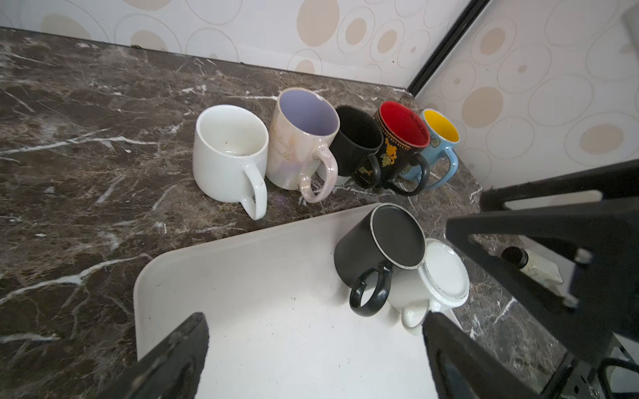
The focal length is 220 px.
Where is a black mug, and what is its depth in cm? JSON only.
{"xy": [384, 244], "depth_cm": 24.8}
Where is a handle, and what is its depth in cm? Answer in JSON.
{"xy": [322, 154], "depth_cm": 28.2}
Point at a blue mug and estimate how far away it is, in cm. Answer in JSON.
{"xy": [431, 115], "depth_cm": 44.5}
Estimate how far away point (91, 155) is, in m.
0.275
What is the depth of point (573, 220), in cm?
9.3
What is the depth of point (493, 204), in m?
0.171
